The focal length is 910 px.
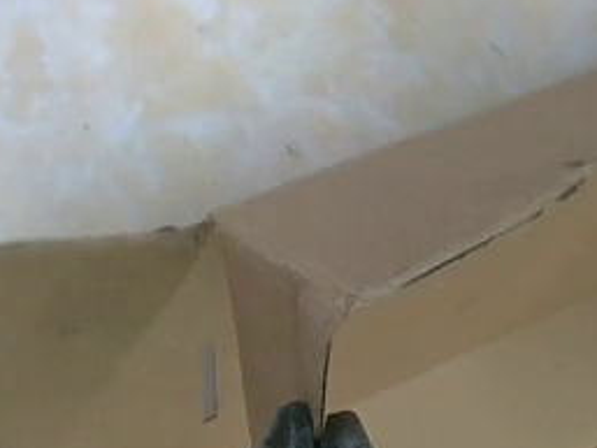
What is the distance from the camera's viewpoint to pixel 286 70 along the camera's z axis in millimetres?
384

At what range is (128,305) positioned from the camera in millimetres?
246

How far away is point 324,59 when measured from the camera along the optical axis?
388mm

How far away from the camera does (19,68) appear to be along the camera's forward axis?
0.361 metres

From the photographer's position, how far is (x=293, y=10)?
1.283ft

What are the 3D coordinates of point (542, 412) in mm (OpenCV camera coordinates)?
(99, 77, 362)

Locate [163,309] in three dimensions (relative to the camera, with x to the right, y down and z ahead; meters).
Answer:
(-0.037, 0.024, 0.247)

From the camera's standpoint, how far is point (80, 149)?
357mm

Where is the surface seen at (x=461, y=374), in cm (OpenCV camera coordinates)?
(6.5, 6.1, 35.8)

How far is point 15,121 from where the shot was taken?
1.165 ft

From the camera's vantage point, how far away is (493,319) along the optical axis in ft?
1.120

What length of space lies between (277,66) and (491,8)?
0.338 ft

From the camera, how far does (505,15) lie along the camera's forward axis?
1.353ft
